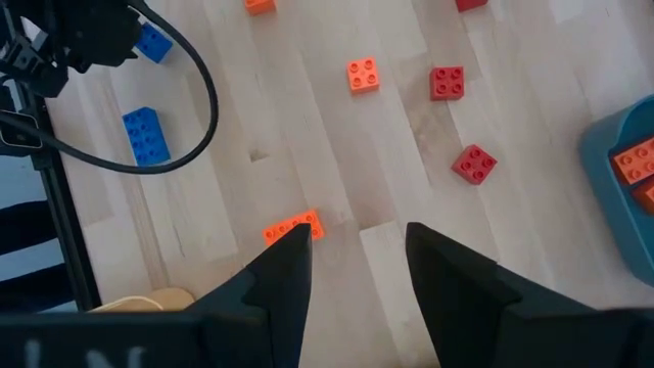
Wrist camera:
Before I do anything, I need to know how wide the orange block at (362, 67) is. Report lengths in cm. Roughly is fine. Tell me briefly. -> About 3 cm.
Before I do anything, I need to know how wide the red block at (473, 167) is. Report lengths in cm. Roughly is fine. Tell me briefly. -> About 3 cm.
